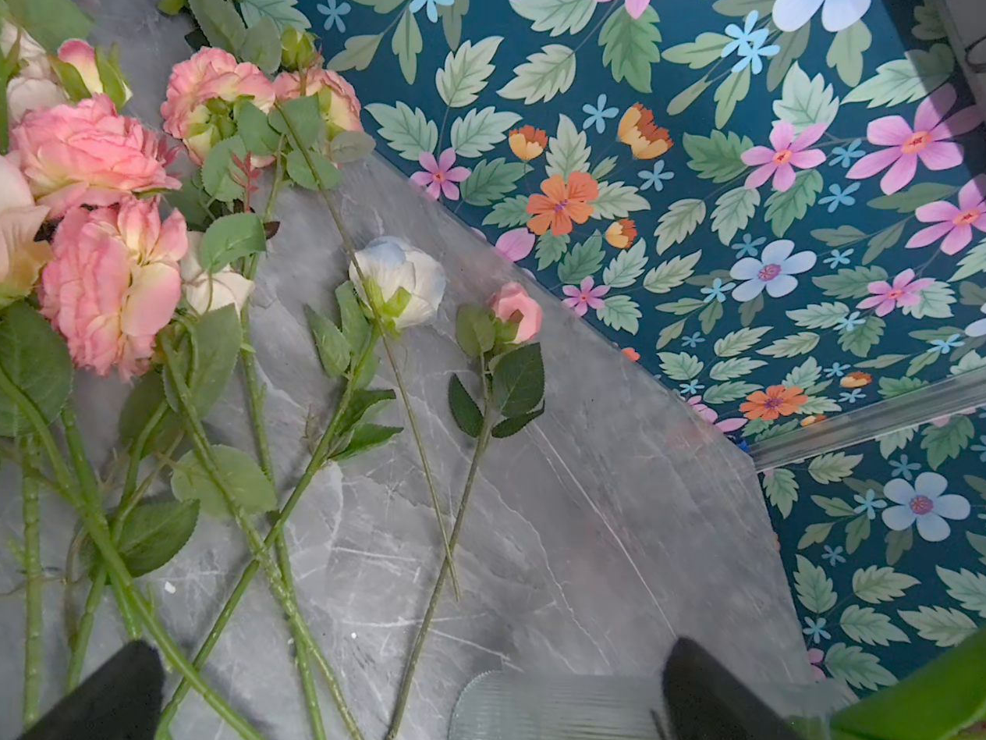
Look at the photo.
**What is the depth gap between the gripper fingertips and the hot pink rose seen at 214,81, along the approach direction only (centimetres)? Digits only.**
31.6

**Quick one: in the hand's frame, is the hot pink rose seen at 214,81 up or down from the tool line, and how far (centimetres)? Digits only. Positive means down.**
-9.1

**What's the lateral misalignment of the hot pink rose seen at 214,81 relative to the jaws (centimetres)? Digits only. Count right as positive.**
-13.3

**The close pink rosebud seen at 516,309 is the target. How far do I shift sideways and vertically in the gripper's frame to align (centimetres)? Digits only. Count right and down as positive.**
[8.9, 8.6]

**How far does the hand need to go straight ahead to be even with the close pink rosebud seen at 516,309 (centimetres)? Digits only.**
39.9

